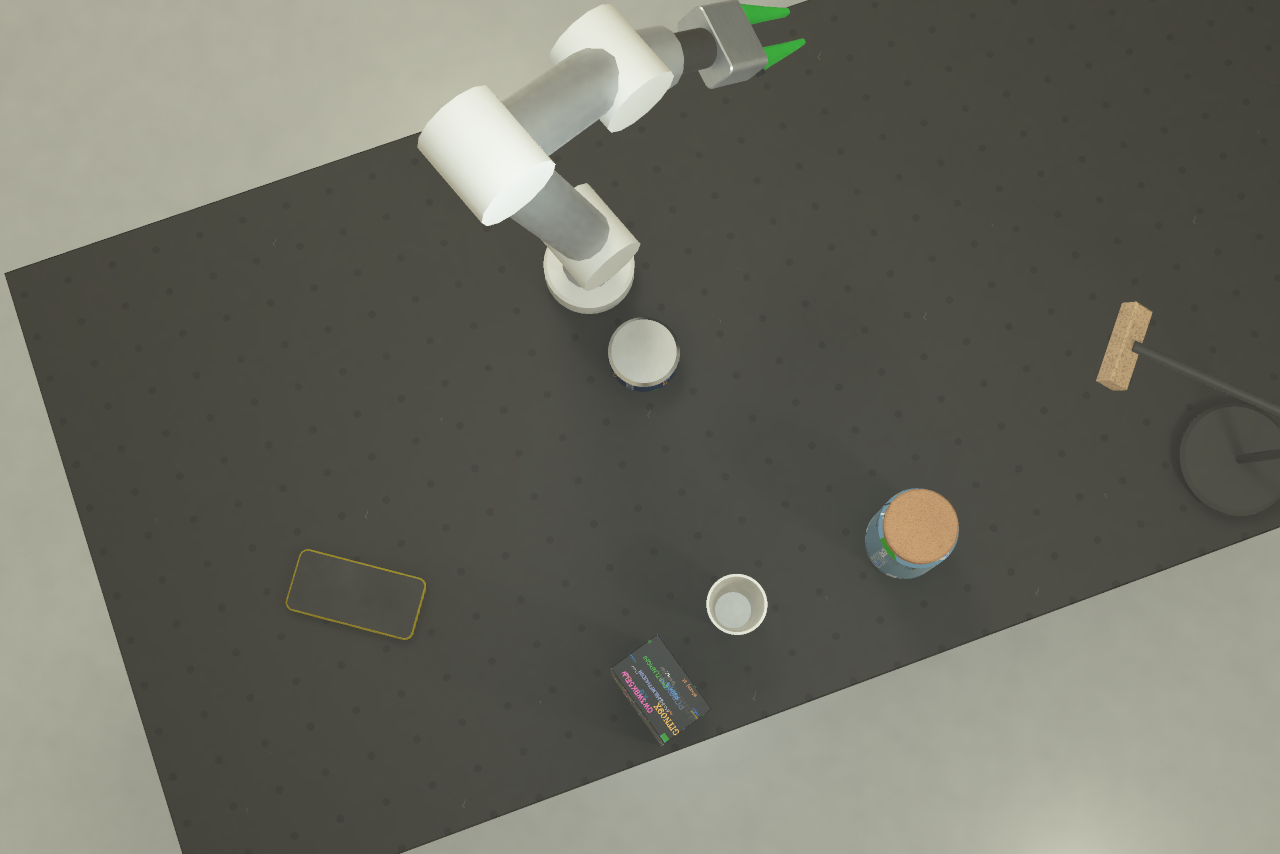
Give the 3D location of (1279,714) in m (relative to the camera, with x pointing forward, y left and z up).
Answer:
(2.812, -1.019, -0.458)

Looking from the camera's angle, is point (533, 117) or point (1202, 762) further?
point (1202, 762)

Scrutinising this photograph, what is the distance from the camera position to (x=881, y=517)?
195.8 cm

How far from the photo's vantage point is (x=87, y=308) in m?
2.12

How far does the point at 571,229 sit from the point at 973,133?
627mm

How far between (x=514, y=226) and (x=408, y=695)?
57.5 centimetres

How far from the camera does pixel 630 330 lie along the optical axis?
208.3 centimetres

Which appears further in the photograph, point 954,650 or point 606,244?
point 954,650

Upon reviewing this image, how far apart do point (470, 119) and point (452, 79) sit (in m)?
1.54

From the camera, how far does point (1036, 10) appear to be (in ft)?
7.23

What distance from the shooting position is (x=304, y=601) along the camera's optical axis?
2046 millimetres

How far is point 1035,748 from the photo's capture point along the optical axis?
279.8 centimetres

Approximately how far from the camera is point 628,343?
6.825ft

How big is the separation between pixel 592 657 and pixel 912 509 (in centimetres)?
40.9

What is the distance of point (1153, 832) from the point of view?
2.77 meters

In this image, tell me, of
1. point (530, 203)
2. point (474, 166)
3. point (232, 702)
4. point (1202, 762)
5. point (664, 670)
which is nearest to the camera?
point (474, 166)

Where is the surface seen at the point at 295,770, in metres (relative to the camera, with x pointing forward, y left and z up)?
(2.017, 0.394, -0.392)
